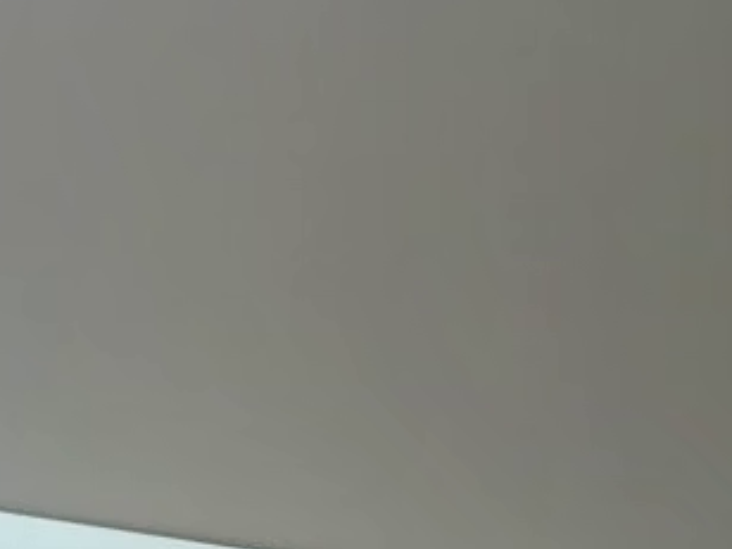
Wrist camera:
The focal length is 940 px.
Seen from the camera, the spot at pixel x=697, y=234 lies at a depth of 35.8 centimeters.
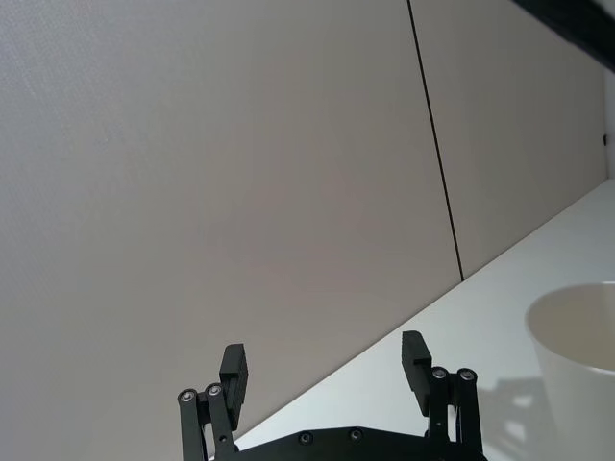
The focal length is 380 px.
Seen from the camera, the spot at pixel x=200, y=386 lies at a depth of 33.5 centimeters.
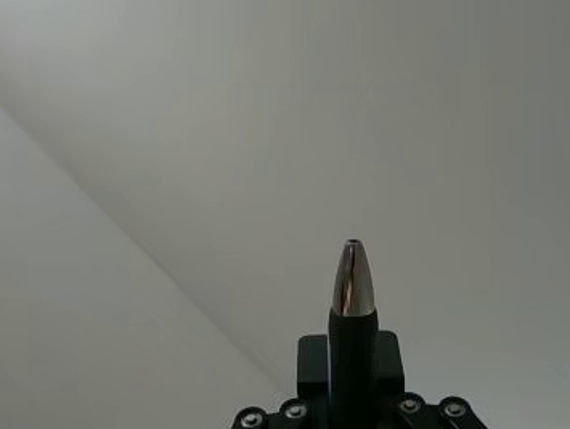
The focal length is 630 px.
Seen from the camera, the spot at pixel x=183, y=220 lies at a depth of 72.9 centimeters.
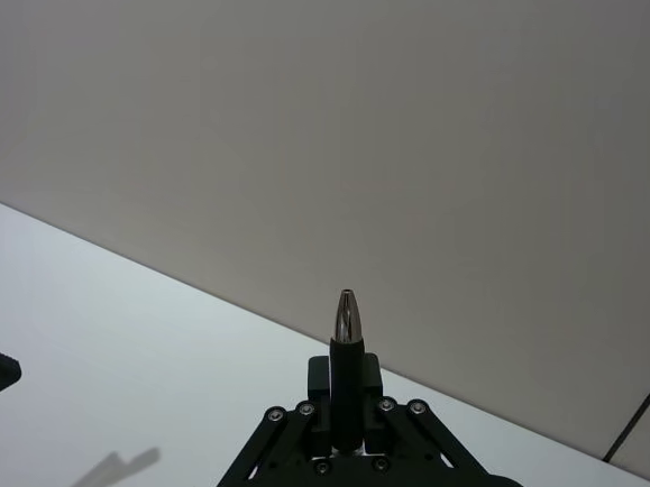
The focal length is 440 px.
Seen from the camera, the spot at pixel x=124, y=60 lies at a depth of 39.2 centimeters.
